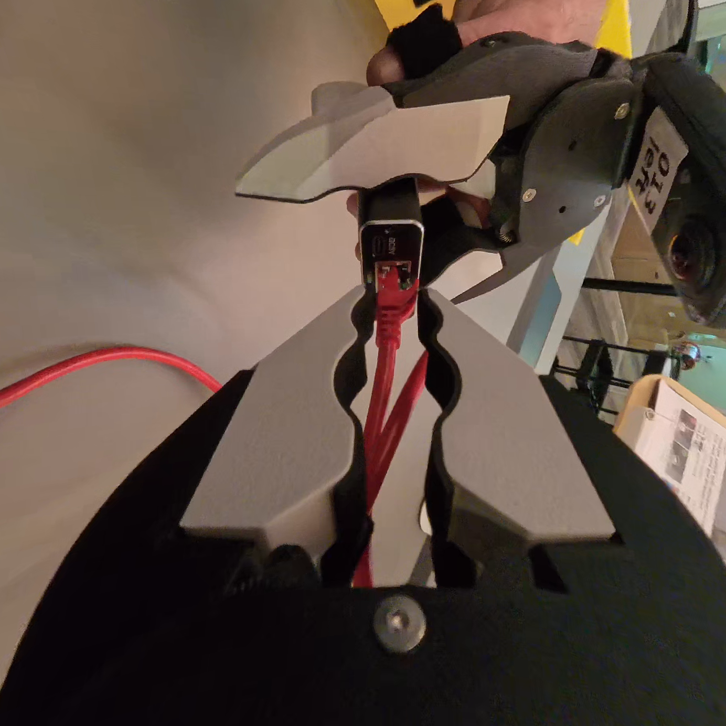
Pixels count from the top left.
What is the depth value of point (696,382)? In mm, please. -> From the lens, point (696,382) is about 4528 millimeters away.
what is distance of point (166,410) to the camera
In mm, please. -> Point (166,410) is at a depth of 255 millimeters.
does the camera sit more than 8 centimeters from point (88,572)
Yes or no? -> No
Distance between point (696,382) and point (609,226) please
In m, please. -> The 3D distance between point (696,382) and point (609,226) comes to 2.783 meters.
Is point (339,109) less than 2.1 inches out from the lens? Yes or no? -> No
